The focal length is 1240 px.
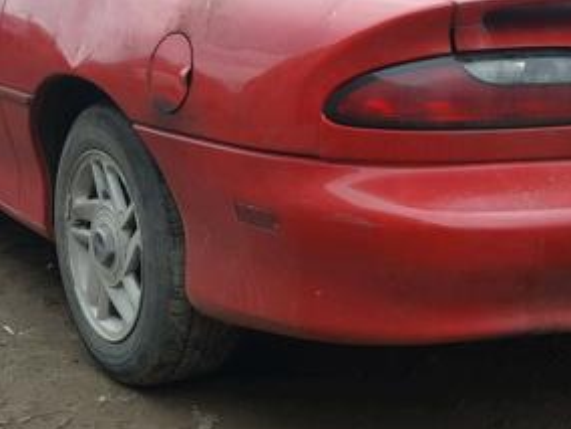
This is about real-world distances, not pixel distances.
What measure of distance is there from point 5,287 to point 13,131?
1.96 feet

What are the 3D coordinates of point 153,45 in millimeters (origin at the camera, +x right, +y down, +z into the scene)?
(-282, -364, 2690)

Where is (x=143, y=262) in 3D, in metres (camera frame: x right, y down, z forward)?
(-0.32, 0.11, 2.83)

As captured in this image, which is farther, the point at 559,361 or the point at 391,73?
the point at 559,361

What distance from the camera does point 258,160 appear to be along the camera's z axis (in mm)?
2375

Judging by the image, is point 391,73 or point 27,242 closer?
point 391,73

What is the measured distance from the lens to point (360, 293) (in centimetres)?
230

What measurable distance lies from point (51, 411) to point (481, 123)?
129 centimetres

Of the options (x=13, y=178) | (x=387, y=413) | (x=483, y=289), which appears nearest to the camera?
(x=483, y=289)

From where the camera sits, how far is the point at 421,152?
2.26 m

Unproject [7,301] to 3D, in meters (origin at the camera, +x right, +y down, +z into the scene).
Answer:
(-0.81, 0.25, 3.68)

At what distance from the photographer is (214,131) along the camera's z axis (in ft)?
8.13

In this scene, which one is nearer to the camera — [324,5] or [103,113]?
[324,5]

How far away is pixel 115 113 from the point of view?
2925 millimetres

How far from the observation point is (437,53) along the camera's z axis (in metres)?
2.26

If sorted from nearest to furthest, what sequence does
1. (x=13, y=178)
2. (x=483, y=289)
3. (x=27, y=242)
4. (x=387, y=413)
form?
(x=483, y=289) < (x=387, y=413) < (x=13, y=178) < (x=27, y=242)

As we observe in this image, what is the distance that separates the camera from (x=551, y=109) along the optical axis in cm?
229

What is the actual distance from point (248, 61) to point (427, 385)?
1.06 metres

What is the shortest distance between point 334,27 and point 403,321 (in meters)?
0.56

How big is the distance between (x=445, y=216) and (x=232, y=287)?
53cm

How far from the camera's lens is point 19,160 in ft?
11.3

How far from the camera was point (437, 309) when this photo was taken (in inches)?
89.5

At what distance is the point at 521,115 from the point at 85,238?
1.32 m
